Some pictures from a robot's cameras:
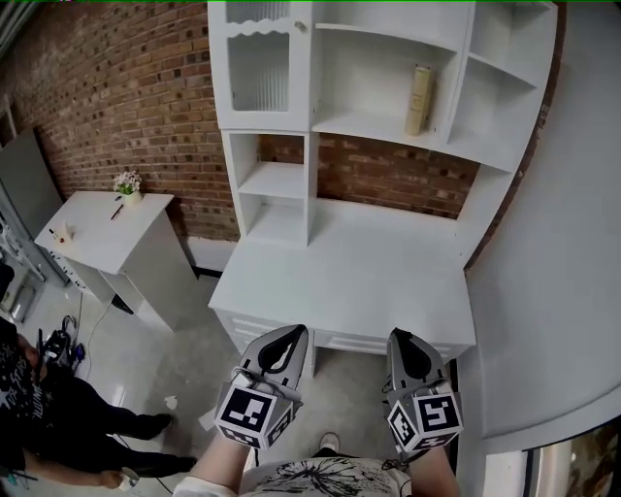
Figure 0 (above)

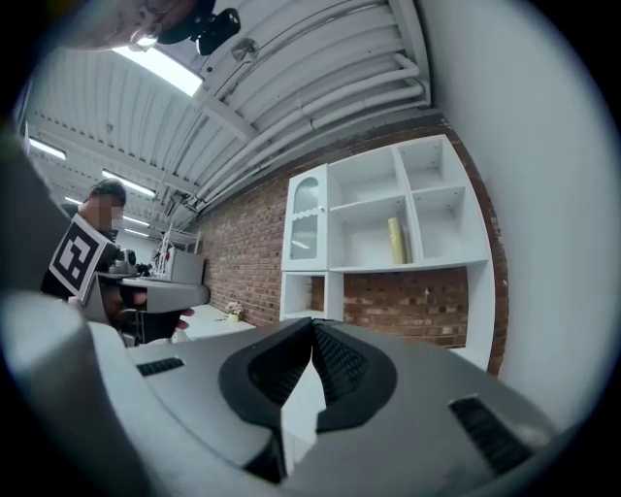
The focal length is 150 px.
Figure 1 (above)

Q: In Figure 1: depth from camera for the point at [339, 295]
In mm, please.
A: The depth is 803 millimeters.
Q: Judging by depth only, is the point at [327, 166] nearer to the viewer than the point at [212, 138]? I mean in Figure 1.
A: Yep.
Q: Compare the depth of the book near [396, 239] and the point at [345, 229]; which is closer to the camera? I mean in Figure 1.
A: The nearer one is the book near [396, 239].
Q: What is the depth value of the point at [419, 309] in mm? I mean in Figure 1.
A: Roughly 690 millimeters from the viewpoint.
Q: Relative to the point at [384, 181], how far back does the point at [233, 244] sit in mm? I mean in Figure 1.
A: by 960 millimeters
